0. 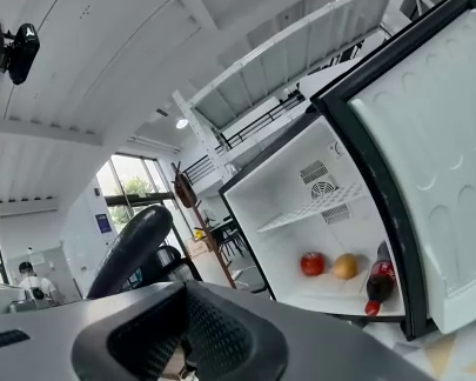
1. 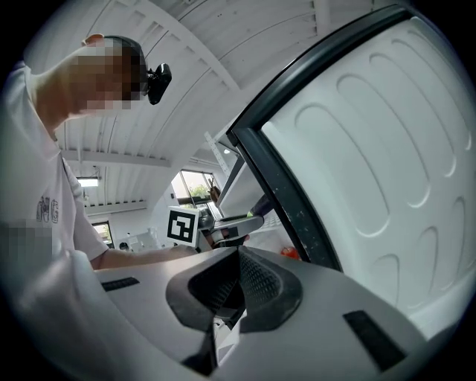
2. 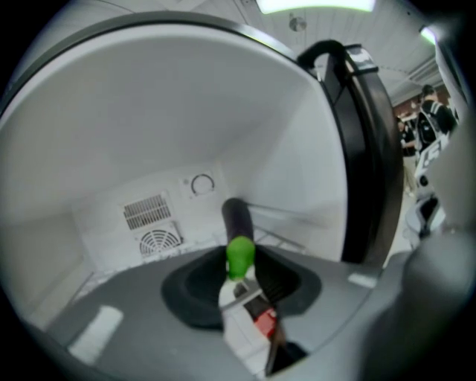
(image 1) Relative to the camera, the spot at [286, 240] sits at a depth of 48.8 centimeters.
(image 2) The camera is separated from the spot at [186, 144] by 11.2 centimeters.
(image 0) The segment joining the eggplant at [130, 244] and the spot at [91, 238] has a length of 373.9 centimeters.
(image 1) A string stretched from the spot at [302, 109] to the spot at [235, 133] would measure 8.2 centimeters.
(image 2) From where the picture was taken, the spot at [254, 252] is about 9.8 centimeters away.
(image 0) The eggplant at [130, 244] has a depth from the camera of 15.3 centimeters.
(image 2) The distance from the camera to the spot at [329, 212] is 7.6 centimeters.
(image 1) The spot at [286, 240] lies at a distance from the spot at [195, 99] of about 198.1 centimeters.
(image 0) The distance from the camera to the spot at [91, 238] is 260.0 centimeters.
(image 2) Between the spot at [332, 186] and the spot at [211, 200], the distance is 19.9 centimeters.
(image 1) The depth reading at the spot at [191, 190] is 482.6 centimeters.
